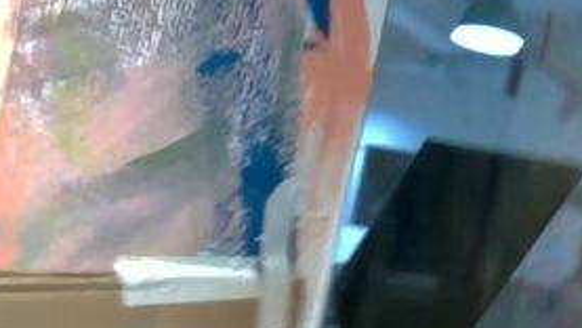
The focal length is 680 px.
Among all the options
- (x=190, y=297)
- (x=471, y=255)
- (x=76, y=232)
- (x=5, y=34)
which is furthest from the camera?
(x=471, y=255)

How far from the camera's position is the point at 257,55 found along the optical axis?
2.431 feet

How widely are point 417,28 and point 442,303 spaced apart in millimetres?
344

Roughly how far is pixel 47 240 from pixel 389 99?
0.448 meters

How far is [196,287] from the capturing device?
2.344ft

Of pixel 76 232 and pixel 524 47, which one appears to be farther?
pixel 524 47

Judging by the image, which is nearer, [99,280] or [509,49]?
[99,280]

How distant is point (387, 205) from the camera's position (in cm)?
85.2

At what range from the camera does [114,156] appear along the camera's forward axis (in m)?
0.634

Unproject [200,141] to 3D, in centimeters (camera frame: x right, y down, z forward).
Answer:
(-8.4, -2.0, 70.2)

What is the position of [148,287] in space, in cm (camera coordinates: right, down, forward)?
(-13.1, 11.7, 66.9)

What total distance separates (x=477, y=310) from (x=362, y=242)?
0.179m

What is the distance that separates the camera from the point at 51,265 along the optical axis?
1.977 ft

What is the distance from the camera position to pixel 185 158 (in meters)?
0.692

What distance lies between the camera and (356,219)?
34.59 inches

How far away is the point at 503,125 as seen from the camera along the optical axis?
772 millimetres

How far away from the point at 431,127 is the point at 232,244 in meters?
0.280

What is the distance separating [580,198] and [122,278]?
0.470 metres

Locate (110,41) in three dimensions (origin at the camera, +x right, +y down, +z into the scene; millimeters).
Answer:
(-145, -99, 618)

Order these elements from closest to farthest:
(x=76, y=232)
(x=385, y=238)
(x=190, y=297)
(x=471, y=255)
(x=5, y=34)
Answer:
(x=5, y=34), (x=76, y=232), (x=190, y=297), (x=471, y=255), (x=385, y=238)

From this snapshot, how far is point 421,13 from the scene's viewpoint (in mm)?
864

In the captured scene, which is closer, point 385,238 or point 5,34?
point 5,34

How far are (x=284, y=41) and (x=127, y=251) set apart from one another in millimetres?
280
